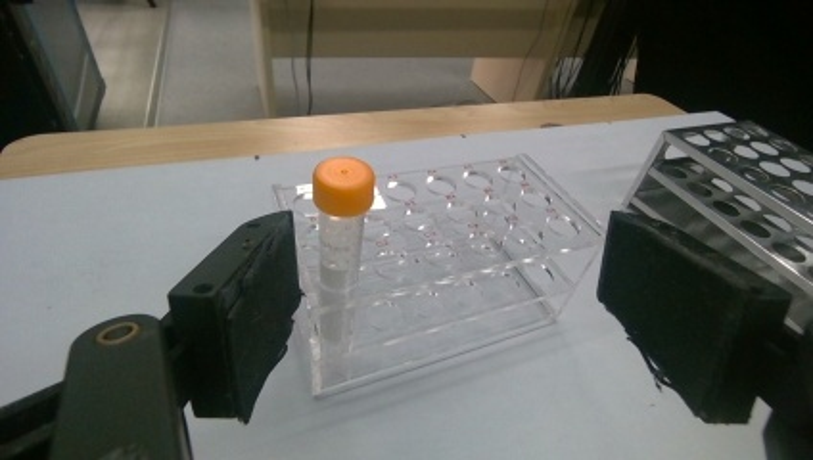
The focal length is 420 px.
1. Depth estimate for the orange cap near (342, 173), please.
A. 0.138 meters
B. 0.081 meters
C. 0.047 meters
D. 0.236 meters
A.
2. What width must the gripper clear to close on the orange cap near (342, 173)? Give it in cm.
1.9 centimeters
